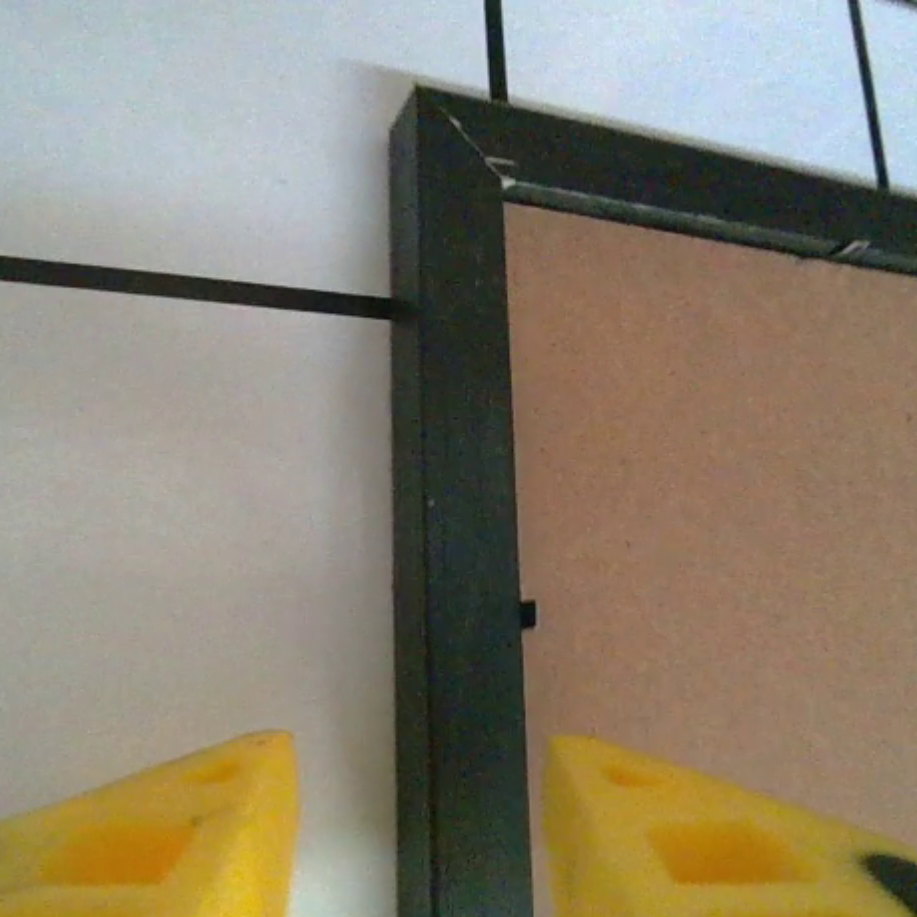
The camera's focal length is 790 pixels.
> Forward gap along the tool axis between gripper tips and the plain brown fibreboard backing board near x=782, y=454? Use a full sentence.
The approach-axis offset between the TCP and the plain brown fibreboard backing board near x=782, y=454 is 0.076 meters.
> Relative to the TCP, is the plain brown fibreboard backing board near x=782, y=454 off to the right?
yes
